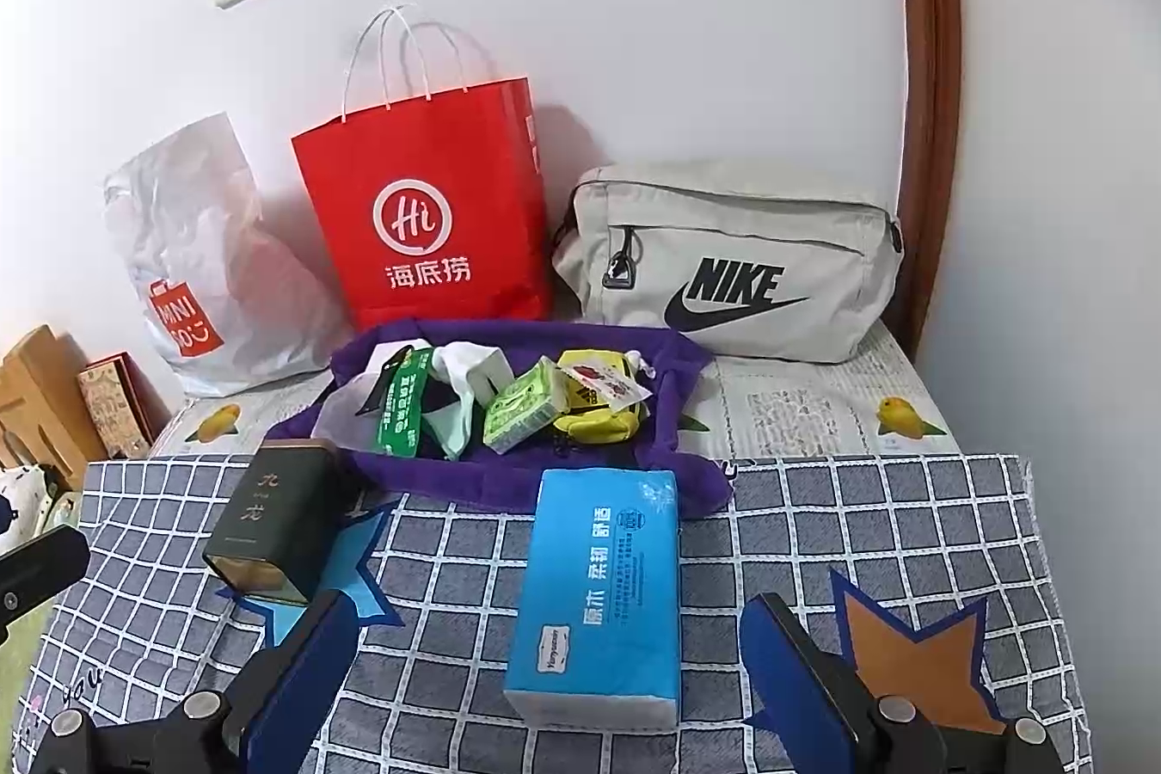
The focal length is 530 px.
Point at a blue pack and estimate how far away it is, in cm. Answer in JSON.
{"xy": [598, 638], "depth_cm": 25.8}
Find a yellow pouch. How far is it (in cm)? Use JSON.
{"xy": [592, 424], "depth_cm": 40.4}
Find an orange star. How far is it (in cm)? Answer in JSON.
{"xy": [932, 665], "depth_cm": 25.5}
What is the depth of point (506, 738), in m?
0.274
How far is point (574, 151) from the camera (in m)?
0.544
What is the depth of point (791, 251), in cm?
44.7
